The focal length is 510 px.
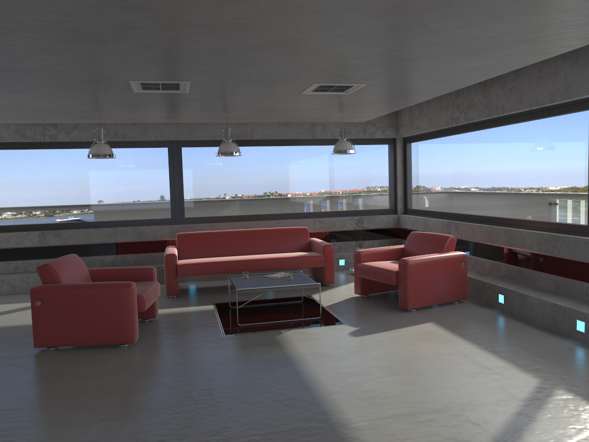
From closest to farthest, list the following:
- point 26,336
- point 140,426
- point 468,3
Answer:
point 468,3 < point 140,426 < point 26,336

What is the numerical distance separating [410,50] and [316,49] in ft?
2.43

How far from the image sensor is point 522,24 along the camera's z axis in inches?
132

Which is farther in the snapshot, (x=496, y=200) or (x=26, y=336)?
(x=496, y=200)

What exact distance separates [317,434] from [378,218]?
6897 mm

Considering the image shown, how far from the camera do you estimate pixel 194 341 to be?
5414 mm

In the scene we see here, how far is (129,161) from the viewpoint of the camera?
352 inches

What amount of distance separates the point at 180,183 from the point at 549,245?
6.00m

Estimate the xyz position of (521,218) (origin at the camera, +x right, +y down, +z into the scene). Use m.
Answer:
(2.99, -0.03, 6.72)

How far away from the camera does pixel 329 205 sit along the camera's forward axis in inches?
387

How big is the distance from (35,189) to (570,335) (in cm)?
816

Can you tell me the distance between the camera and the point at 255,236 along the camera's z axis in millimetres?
8556

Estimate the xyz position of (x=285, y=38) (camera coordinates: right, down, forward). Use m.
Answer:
(-0.07, -1.26, 3.53)

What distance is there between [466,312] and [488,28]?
3.79 metres

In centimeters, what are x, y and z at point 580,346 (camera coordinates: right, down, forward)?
(274, 120, 489)

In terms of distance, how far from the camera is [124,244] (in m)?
8.88

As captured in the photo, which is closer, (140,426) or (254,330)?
(140,426)

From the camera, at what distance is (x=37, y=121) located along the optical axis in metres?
7.37

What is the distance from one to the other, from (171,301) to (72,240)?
2.58m

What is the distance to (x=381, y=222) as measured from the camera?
9926 millimetres

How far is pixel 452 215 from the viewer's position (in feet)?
27.2

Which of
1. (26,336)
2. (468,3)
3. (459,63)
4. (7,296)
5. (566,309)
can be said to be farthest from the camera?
(7,296)

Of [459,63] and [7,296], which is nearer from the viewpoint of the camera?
[459,63]
